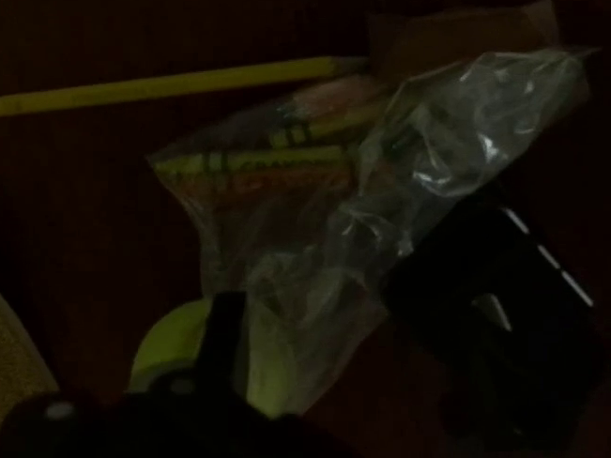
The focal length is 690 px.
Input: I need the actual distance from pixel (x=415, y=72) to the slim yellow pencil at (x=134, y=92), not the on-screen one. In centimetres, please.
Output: 10.3 centimetres.
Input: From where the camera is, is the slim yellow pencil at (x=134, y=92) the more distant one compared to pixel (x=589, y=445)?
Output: No.
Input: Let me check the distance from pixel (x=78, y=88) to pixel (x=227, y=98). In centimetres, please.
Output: 5.5 centimetres.
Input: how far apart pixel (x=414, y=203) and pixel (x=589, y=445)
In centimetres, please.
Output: 18.6 centimetres.
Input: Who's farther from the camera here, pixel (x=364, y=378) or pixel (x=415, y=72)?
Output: Pixel (x=364, y=378).
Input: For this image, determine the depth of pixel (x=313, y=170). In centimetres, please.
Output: 22.9 centimetres.
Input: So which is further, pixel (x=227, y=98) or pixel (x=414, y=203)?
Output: Pixel (x=227, y=98).
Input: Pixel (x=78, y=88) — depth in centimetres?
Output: 25.5 centimetres.
